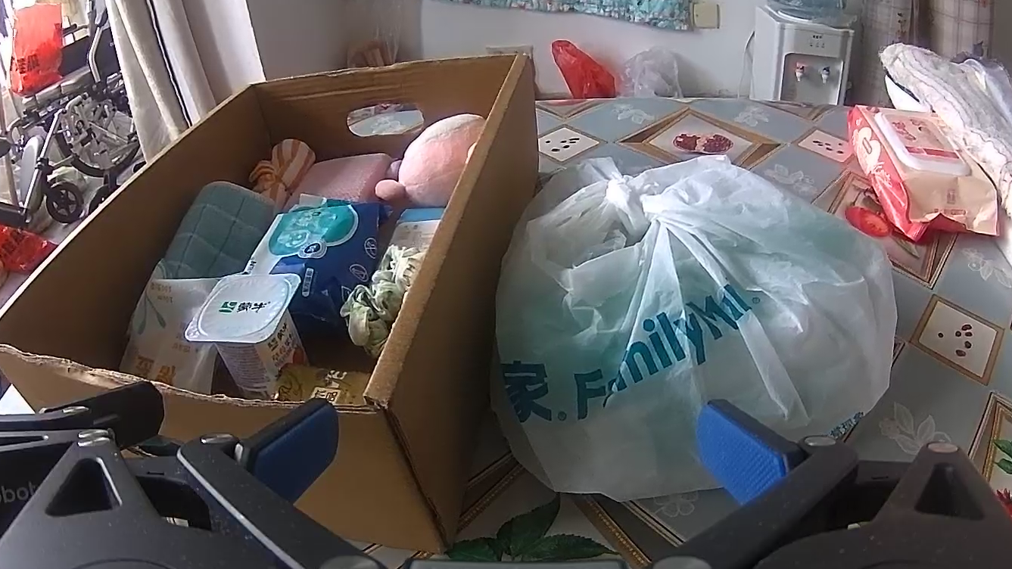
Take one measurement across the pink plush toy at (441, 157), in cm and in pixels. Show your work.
True span ≈ 9.5 cm
Edge pixels: (402, 206), (477, 115)
Span in the image = √((477 − 402)² + (206 − 115)²) = 118 px
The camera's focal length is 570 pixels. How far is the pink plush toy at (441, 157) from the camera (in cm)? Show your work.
Depth = focal length × true span ÷ span in the image = 570 × 9.5 ÷ 118 = 45.9 cm
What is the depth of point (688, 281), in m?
0.246
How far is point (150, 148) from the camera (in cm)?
147.9
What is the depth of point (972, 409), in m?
0.274
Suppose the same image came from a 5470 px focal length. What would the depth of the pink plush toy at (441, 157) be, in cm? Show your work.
Depth = focal length × true span ÷ span in the image = 5470 × 9.5 ÷ 118 = 440.4 cm
